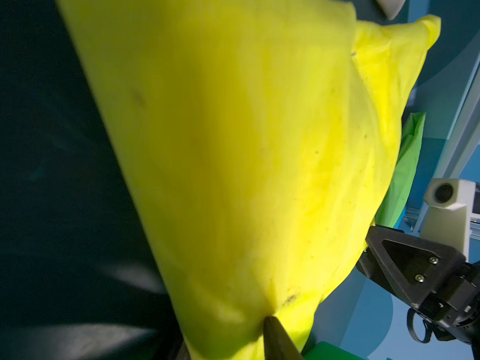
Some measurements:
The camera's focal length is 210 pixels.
Check whether the yellow cloth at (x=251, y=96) sits less than 35 mm away from the jaw tips. Return a boolean.
False
Check whether the fabric at (x=407, y=152) sits less than 230 mm away from the jaw tips. Return a boolean.
False
